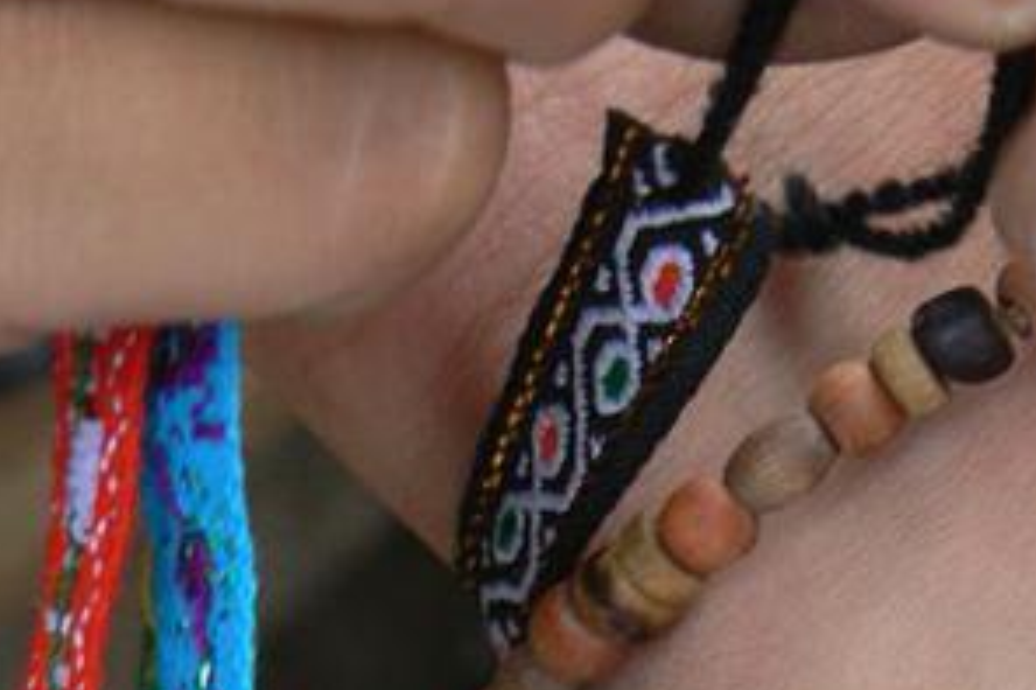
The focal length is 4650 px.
From this photo, how wide is the colorful woven band at (607, 359) (cm)? Answer in JSON.
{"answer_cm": 1.0}
From this vantage point, how far off is the colorful woven band at (607, 359) (cm)? Answer in JSON.
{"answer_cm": 26.2}
